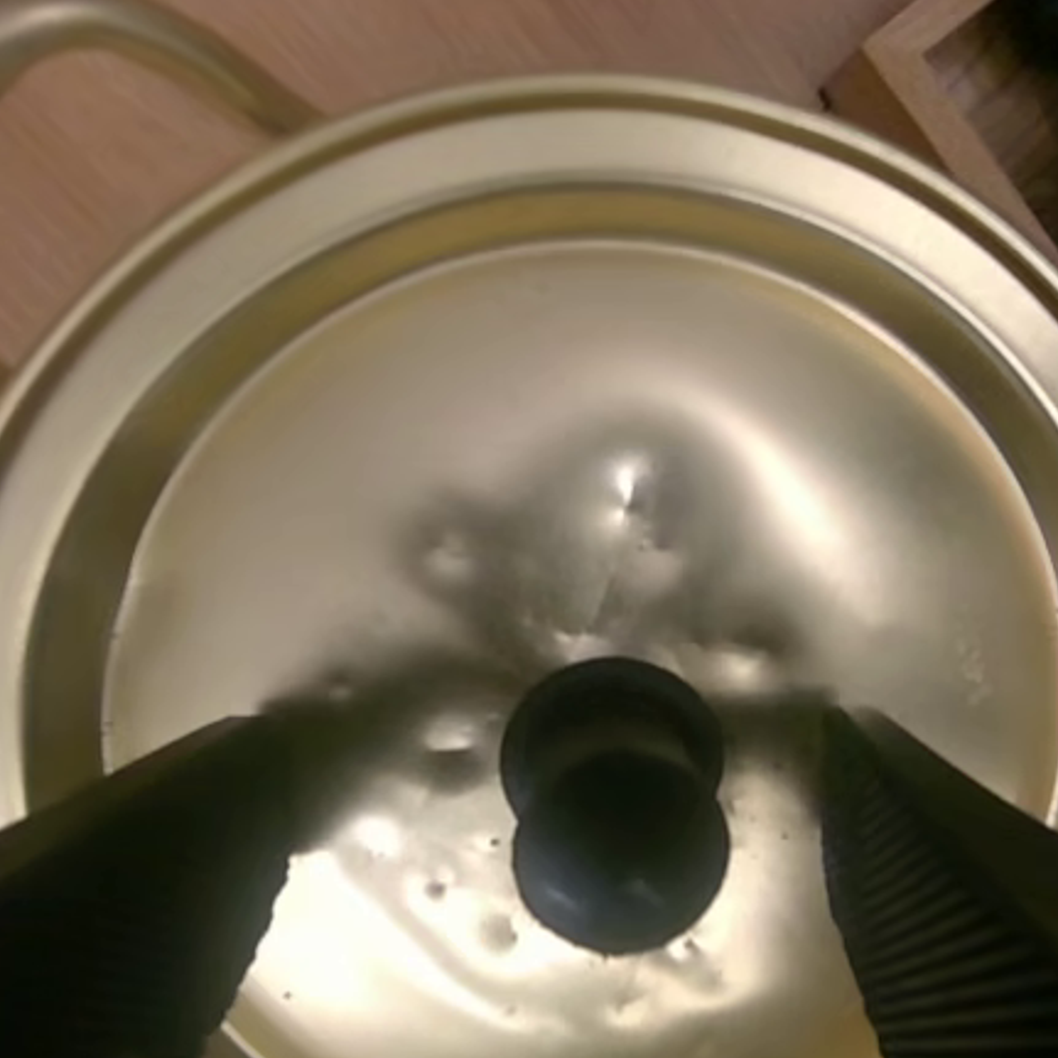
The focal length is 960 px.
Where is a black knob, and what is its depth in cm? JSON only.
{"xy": [614, 801], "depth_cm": 9.8}
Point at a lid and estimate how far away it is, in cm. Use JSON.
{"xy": [597, 406], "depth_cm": 12.2}
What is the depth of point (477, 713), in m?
0.124
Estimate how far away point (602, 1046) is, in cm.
13.3
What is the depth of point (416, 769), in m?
0.125
